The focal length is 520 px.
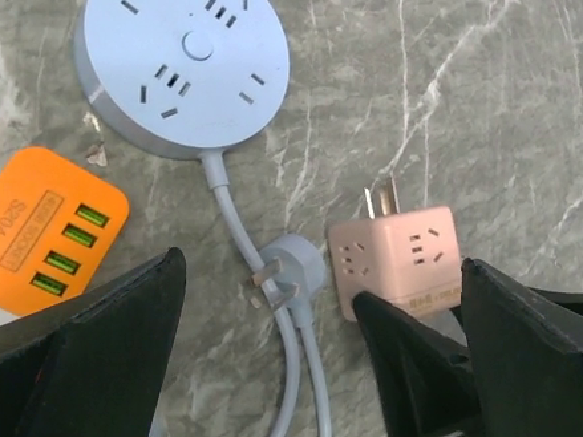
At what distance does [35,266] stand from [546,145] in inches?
15.70

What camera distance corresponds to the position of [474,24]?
0.399m

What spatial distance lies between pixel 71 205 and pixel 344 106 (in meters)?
0.177

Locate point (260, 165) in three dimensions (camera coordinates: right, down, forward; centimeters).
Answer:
(-1.7, -3.0, 29.6)

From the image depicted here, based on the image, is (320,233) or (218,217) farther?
(320,233)

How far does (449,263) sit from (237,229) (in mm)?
118

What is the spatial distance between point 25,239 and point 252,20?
0.487ft

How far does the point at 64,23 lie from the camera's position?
0.251 metres

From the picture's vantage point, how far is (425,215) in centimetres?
28.0

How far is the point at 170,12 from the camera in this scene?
24.6 cm

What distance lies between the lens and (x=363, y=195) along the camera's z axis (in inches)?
12.99

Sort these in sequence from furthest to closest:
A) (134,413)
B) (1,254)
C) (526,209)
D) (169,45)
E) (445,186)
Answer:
(526,209) > (445,186) > (169,45) > (1,254) > (134,413)

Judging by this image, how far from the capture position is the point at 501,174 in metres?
0.400

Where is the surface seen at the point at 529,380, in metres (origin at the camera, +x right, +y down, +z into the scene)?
(0.044, 0.030, 0.093)

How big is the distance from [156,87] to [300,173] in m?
0.101

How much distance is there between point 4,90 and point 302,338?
0.191 metres

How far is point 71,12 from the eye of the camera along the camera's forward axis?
0.254 m

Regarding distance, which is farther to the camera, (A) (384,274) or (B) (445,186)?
(B) (445,186)

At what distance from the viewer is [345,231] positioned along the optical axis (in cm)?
29.7

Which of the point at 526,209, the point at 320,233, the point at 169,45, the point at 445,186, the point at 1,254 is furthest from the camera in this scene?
the point at 526,209

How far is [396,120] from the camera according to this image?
0.349 meters

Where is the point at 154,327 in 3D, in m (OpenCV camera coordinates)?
(-0.033, 0.026, 0.131)

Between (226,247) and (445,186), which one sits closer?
(226,247)
